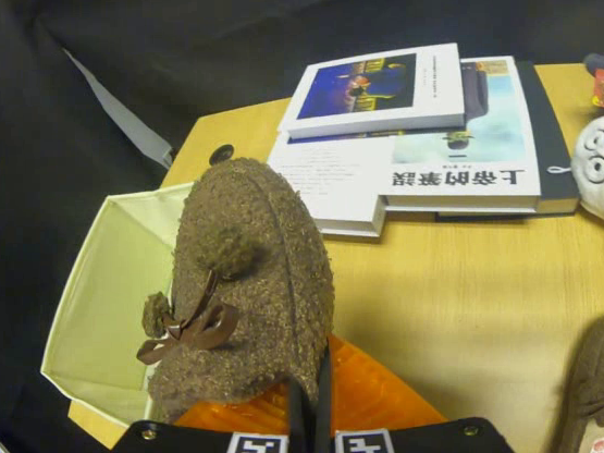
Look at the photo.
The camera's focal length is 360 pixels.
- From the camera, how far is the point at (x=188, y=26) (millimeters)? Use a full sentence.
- The point at (x=188, y=26) has a depth from the camera of 611 millimeters.
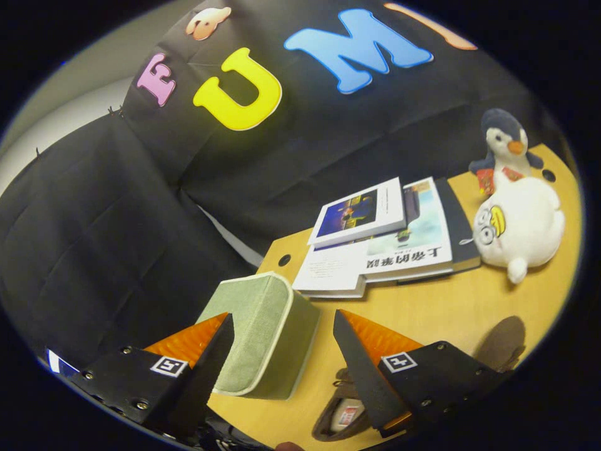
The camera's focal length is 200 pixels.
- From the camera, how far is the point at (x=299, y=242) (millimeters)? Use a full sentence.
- The point at (x=299, y=242) has a depth from the camera of 748 millimeters.
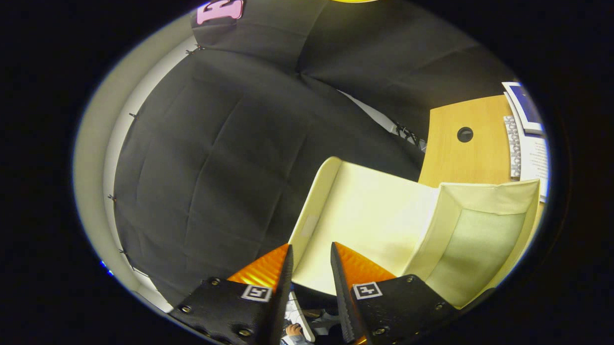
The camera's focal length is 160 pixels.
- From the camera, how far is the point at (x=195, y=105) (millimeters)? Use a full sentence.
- The point at (x=195, y=105) has a depth from the camera of 625 millimeters.
